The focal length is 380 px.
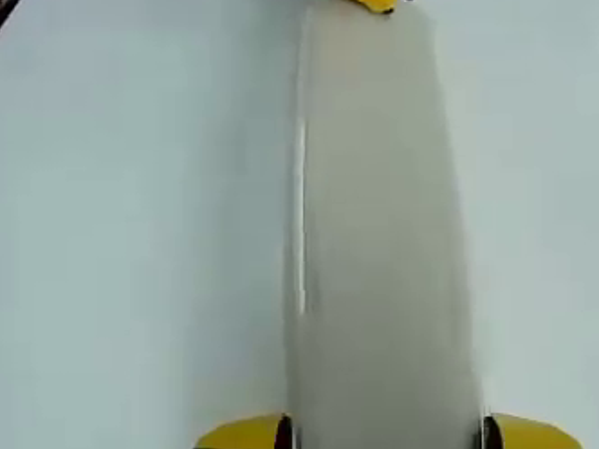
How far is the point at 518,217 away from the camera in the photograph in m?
0.14

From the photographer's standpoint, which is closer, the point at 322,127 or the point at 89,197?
the point at 322,127

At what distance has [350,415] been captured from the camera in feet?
0.32

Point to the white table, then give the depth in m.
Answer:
[109, 226], 0.148 m

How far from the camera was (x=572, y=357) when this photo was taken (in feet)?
0.39

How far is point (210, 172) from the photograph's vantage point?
15.3 centimetres

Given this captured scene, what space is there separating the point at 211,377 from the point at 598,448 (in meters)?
0.17

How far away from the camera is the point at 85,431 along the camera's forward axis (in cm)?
12.3

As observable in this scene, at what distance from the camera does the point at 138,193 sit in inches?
5.98

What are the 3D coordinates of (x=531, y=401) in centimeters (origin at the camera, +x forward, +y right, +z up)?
(11.6, 8.7, -6.9)

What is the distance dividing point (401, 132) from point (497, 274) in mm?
67

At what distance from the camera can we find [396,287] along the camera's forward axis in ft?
0.36

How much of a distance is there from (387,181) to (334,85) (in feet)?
0.14

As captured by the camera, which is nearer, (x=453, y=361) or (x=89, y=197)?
(x=453, y=361)

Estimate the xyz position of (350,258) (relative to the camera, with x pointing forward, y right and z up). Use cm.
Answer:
(11.4, 1.6, -1.0)

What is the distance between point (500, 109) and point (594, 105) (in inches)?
2.67

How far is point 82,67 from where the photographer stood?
0.18 metres

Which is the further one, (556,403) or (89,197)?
(89,197)
